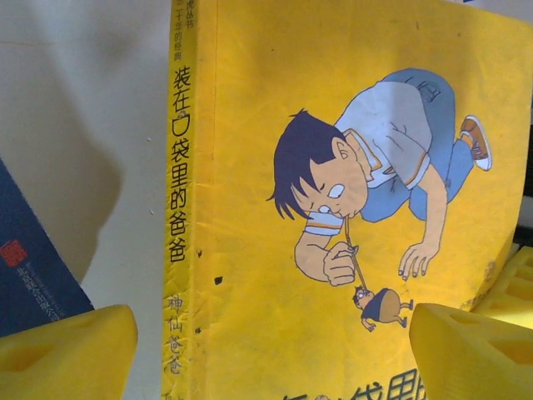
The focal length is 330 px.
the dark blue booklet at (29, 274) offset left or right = 79 mm to the left
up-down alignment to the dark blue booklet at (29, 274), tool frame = 5 mm up
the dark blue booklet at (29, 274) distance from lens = 105 mm
